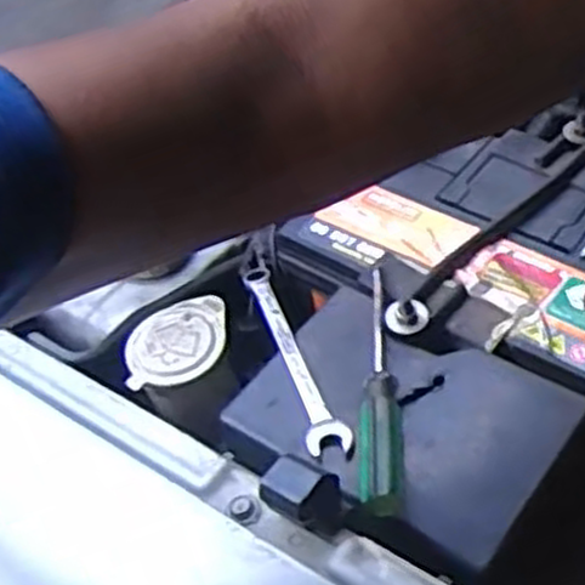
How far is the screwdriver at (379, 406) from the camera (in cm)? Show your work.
Opposite edges: (380, 267), (379, 516)
Physical span across the view: about 13.7 cm
Apparent span = sqrt((380 - 379)^2 + (516 - 267)^2) = 249 px
Focal length: about 920 px
Distance = focal length * physical span / apparent span = 920 * 13.7 / 249 = 50.6 cm
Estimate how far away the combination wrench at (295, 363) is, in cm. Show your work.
Opposite edges: (248, 269), (345, 454)
Physical span across the view: about 12.2 cm
Apparent span = sqrt((345 - 248)^2 + (454 - 269)^2) = 209 px
Distance = focal length * physical span / apparent span = 920 * 12.2 / 209 = 53.7 cm
